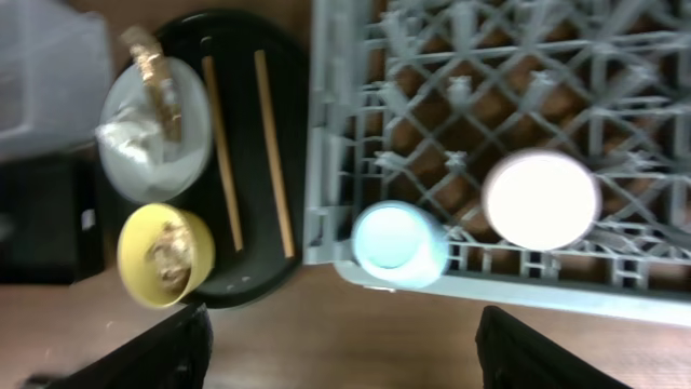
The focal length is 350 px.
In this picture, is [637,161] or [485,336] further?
[637,161]

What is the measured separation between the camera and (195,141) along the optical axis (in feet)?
1.463

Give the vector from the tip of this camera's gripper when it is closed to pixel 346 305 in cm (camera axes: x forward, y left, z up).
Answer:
(28.5, -0.4, -8.6)

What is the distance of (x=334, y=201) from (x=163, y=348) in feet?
0.797

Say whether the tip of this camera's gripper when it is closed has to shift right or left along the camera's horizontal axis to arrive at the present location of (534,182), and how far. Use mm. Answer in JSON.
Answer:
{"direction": "right", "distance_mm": 133}

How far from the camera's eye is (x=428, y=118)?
1.141 feet

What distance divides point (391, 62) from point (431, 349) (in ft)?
0.954

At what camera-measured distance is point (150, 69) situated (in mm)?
423

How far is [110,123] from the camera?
0.441m

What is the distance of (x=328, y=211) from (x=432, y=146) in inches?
4.95

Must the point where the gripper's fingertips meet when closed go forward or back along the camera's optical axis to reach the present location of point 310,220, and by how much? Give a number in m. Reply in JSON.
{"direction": "forward", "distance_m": 0.192}

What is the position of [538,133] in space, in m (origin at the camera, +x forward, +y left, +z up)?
(0.312, -0.176, 0.054)

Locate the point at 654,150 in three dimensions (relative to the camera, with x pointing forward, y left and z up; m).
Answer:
(0.276, -0.248, 0.034)

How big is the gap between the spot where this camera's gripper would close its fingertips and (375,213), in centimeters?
16.7

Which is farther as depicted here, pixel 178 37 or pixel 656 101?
pixel 178 37

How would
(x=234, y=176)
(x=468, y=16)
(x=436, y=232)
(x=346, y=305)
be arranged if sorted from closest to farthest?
(x=436, y=232) < (x=468, y=16) < (x=346, y=305) < (x=234, y=176)

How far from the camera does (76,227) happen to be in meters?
0.471

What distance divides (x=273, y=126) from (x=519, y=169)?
26.9 cm

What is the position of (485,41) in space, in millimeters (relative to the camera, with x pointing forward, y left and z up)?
(325, -134, 142)

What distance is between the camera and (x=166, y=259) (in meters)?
0.429

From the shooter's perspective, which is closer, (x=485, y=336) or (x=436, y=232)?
(x=485, y=336)

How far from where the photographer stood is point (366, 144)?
36.4cm

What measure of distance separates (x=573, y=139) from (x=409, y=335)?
0.780 ft

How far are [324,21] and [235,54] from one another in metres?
0.187

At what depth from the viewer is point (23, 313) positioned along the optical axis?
577 millimetres

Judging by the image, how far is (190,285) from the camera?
0.402 meters

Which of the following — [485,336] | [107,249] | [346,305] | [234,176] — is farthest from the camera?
[107,249]
